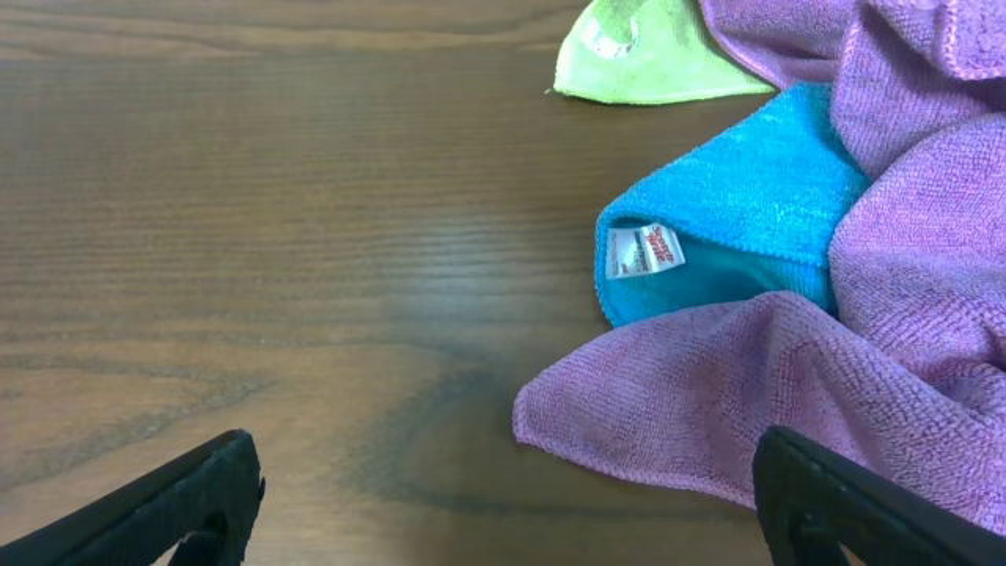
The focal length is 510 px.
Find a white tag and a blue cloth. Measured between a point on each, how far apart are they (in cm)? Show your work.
White tag: at (645, 249), depth ≈ 20.2 cm
Blue cloth: at (752, 197), depth ≈ 20.1 cm
Gap across the image ≈ 4.7 cm
Depth gap = 20.2 - 20.1 = 0.1 cm
Total distance = √(gap across the image² + depth gap²) = √(4.7² + 0.1²) = 4.7 cm
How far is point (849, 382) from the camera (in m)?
0.14
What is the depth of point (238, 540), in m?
0.09
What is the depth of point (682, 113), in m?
0.26
